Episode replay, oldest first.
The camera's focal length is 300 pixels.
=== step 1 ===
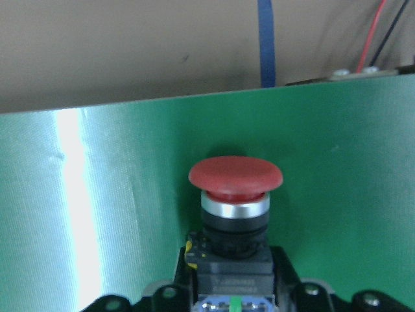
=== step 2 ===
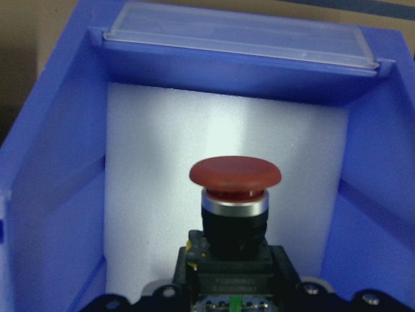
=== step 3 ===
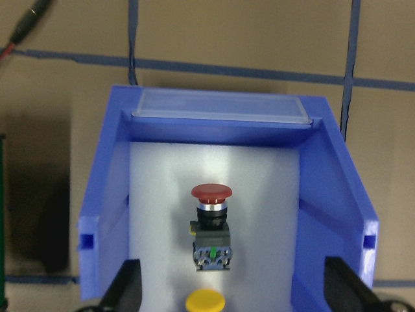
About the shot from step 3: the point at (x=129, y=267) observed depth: 0.14 metres.
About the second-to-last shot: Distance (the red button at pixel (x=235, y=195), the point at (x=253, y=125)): 0.10 metres.
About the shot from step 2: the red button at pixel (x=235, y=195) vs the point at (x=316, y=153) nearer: The red button at pixel (x=235, y=195).
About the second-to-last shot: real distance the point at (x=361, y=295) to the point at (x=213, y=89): 0.15 metres.
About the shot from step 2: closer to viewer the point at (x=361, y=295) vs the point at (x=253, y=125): The point at (x=361, y=295).
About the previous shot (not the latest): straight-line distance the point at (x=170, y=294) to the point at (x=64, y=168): 0.09 metres.
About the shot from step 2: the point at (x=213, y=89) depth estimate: 0.21 metres.
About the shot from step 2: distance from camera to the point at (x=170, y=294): 0.11 metres.
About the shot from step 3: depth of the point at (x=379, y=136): 0.35 metres.
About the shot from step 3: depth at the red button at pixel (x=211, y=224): 0.28 metres.
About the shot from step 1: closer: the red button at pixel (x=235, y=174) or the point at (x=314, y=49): The red button at pixel (x=235, y=174).
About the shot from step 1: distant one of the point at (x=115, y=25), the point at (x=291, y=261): The point at (x=115, y=25).
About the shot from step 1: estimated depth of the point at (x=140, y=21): 0.20 metres.
